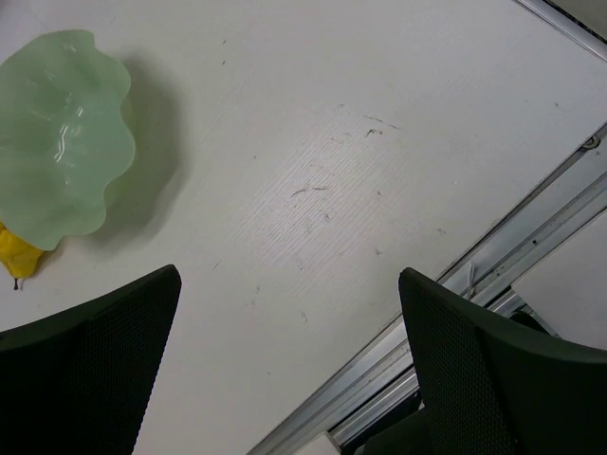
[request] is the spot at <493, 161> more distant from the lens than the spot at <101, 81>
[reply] no
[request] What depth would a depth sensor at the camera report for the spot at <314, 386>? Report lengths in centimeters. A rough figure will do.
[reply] 34 cm from the camera.
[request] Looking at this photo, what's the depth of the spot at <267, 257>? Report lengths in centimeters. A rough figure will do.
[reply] Roughly 35 cm.
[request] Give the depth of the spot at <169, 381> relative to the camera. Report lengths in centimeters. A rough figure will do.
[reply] Depth: 39 cm.
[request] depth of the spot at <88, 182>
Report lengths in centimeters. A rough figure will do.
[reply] About 44 cm.
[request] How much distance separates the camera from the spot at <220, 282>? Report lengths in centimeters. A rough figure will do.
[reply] 37 cm or so.
